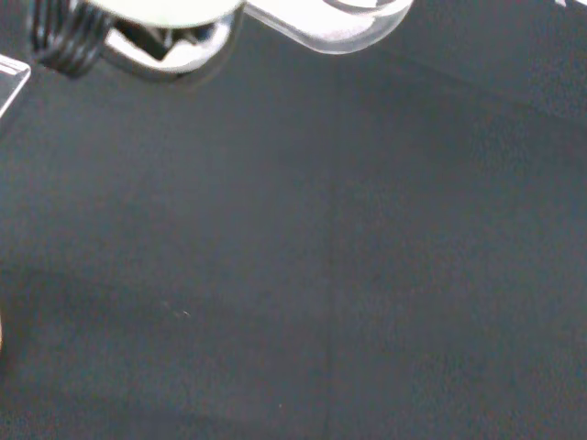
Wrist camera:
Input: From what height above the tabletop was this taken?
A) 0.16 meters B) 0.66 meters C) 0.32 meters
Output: C
